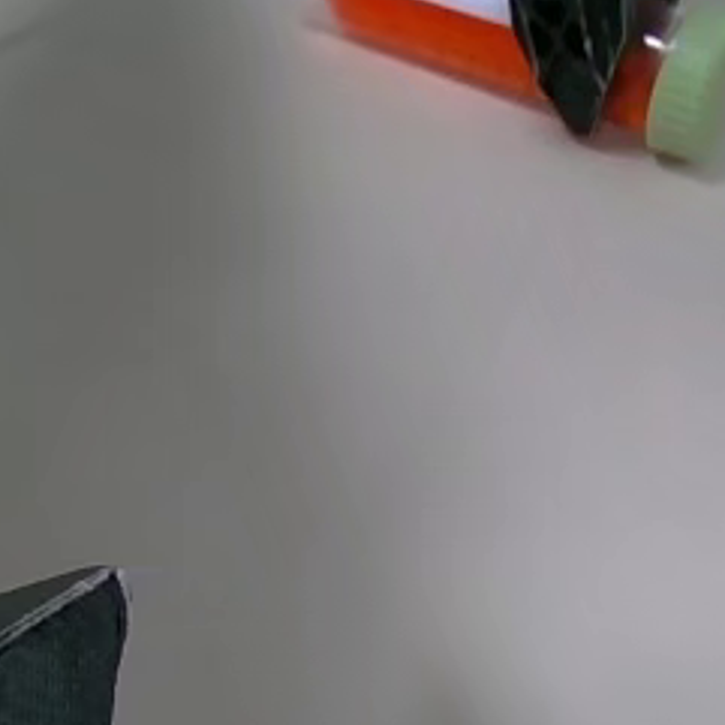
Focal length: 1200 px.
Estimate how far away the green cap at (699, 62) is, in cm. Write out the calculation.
Real span ≈ 3.5 cm
Endpoints: (672, 158), (716, 8)
Span in pixels = √((716 − 672)² + (158 − 8)²) = 156 px
Depth = focal length × real span ÷ span in pixels = 1200 × 3.5 ÷ 156 = 26.9 cm
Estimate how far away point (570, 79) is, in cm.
26.2
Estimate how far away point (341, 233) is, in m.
0.250
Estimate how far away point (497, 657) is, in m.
0.184
